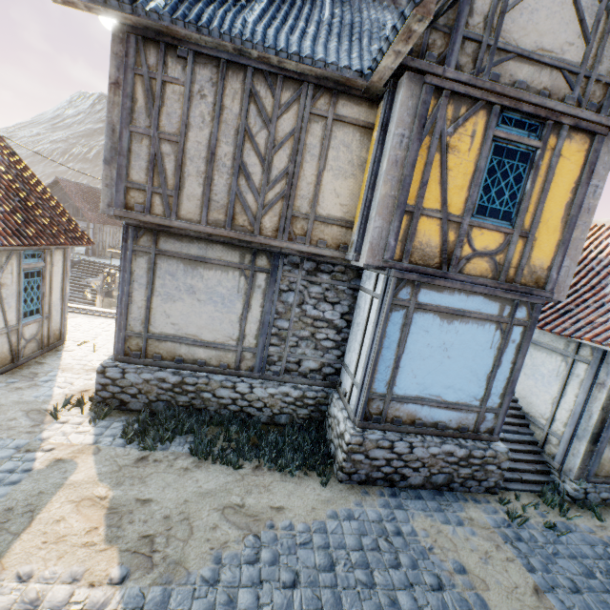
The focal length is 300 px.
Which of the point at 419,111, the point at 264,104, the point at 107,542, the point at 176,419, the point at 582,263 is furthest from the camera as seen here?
the point at 582,263

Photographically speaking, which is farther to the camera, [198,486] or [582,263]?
[582,263]

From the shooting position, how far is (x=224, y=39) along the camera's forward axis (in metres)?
4.68

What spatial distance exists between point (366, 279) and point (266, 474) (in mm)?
4226

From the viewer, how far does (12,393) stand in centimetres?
641

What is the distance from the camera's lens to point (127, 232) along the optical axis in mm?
6023

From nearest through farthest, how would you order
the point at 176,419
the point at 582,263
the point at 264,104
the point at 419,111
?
the point at 419,111, the point at 264,104, the point at 176,419, the point at 582,263

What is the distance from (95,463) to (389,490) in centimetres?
513

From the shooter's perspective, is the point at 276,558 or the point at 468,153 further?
the point at 468,153

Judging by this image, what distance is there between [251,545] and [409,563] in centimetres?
226

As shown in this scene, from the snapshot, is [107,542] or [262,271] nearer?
[107,542]

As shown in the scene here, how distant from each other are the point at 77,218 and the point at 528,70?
1219 inches

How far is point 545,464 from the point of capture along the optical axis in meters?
6.92

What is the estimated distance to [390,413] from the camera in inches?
227

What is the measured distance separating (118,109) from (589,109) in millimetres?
7838

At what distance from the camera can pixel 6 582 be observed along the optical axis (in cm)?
328

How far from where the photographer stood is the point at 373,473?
567 centimetres

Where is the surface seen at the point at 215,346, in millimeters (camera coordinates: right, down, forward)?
(-1949, 907, 6672)

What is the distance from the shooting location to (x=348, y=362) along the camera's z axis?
6785mm

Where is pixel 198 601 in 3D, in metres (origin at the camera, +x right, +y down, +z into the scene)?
(-1.20, 3.34, 3.43)

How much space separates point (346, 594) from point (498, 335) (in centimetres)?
476

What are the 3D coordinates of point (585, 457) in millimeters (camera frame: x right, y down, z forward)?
(5817, 3150, 6320)

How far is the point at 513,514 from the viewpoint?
549cm
